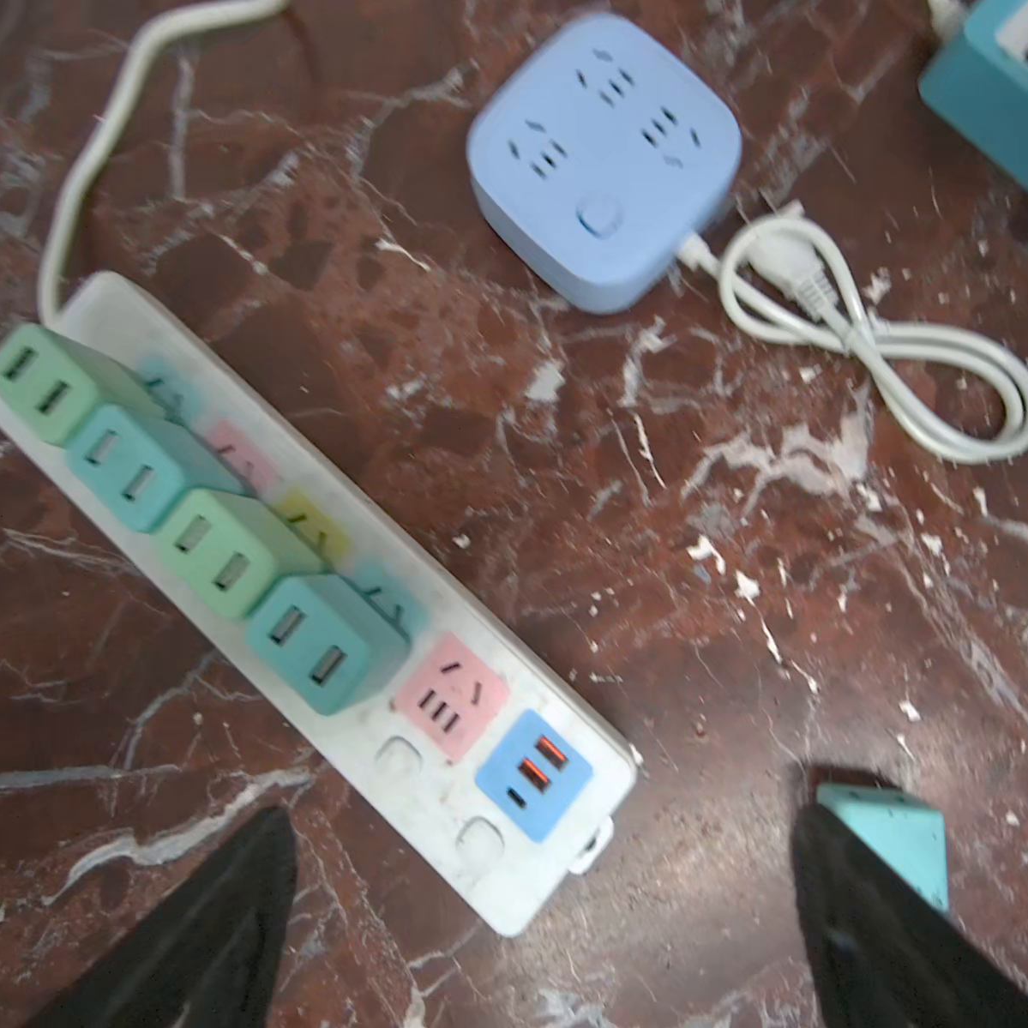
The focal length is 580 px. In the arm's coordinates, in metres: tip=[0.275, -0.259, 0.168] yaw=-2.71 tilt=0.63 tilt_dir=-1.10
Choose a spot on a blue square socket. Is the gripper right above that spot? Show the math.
Blue square socket: at (538, 773)
Going straight down, the gripper lands at: (549, 711)
Offset right in the picture ≈ -0.004 m
Offset up in the picture ≈ -0.021 m
Picture right, in the arm's axes = (cos(yaw), sin(yaw)) = (cos(-2.71), sin(-2.71)) = (-0.908, -0.418)
Picture up, in the arm's axes = (-sin(yaw), cos(yaw)) = (0.418, -0.908)
Move = offset right × picture right + offset up × picture up = -0.004 × (-0.908, -0.418) + (-0.021) × (0.418, -0.908) = (-0.005, 0.021) m
Target = tip + move = (0.275, -0.259) + (-0.005, 0.021) = (0.270, -0.238) m
Length of the move = √((-0.005)² + 0.021²) = 0.022 m
Lined up (within 0.02 m)? 0.022 ≥ 0.02, so no
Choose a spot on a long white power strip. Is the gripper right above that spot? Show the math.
Long white power strip: at (435, 795)
Going straight down, the gripper lands at: (549, 711)
Offset right in the picture ≈ -0.043 m
Offset up in the picture ≈ -0.029 m
Picture right, in the arm's axes = (cos(yaw), sin(yaw)) = (cos(-2.71), sin(-2.71)) = (-0.908, -0.418)
Picture up, in the arm's axes = (-sin(yaw), cos(yaw)) = (0.418, -0.908)
Move = offset right × picture right + offset up × picture up = -0.043 × (-0.908, -0.418) + (-0.029) × (0.418, -0.908) = (0.027, 0.044) m
Target = tip + move = (0.275, -0.259) + (0.027, 0.044) = (0.302, -0.215) m
Length of the move = √(0.027² + 0.044²) = 0.052 m
Lined up (within 0.02 m)? 0.052 ≥ 0.02, so no
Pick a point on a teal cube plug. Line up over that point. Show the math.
Teal cube plug: at (892, 820)
Going straight down, the gripper lands at: (549, 711)
Offset right in the picture ≈ 0.129 m
Offset up in the picture ≈ -0.037 m
Picture right, in the arm's axes = (cos(yaw), sin(yaw)) = (cos(-2.71), sin(-2.71)) = (-0.908, -0.418)
Picture up, in the arm's axes = (-sin(yaw), cos(yaw)) = (0.418, -0.908)
Move = offset right × picture right + offset up × picture up = 0.129 × (-0.908, -0.418) + (-0.037) × (0.418, -0.908) = (-0.133, -0.020) m
Target = tip + move = (0.275, -0.259) + (-0.133, -0.020) = (0.142, -0.279) m
Length of the move = √((-0.133)² + (-0.020)²) = 0.134 m
Lined up to begin with (within 0.02 m)? 0.134 ≥ 0.02, so no
